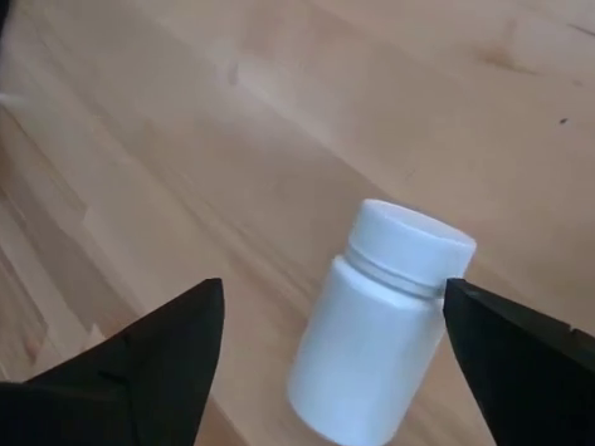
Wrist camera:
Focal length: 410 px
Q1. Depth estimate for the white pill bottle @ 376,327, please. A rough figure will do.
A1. Close to 12 cm.

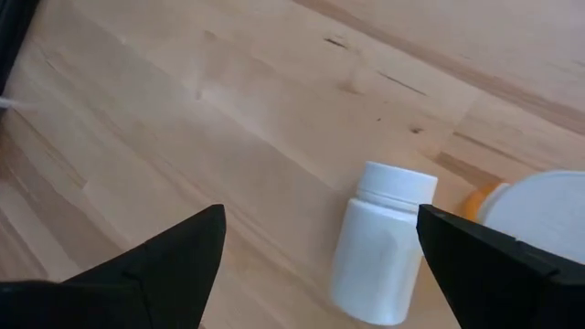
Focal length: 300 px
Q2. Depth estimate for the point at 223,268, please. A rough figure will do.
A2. Close to 20 cm.

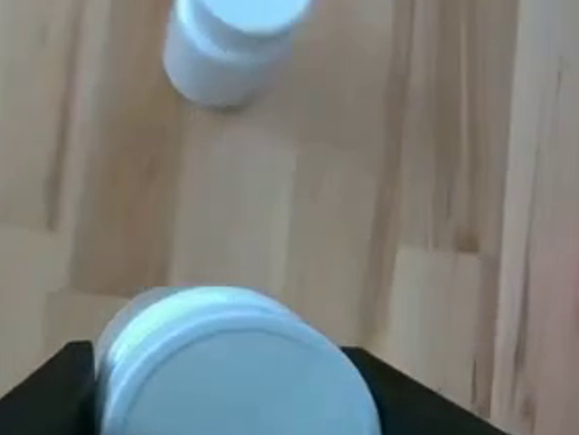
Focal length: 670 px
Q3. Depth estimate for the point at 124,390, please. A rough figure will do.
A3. Close to 8 cm.

